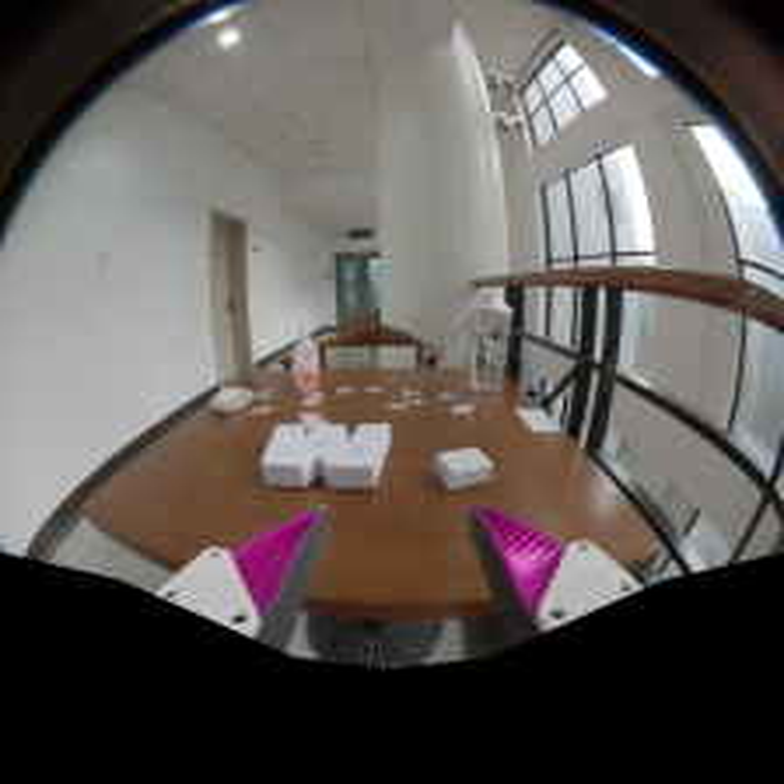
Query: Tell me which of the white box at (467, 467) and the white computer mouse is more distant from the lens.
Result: The white computer mouse.
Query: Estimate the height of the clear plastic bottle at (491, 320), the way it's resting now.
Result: 7.3in.
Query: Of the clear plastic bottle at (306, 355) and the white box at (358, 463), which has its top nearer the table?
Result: The white box.
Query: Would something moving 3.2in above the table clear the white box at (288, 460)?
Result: Yes.
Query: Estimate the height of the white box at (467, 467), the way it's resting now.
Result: 1.0in.
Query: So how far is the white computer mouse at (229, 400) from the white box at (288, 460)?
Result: 11.8in.
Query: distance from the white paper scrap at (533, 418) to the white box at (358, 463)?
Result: 13.3in.
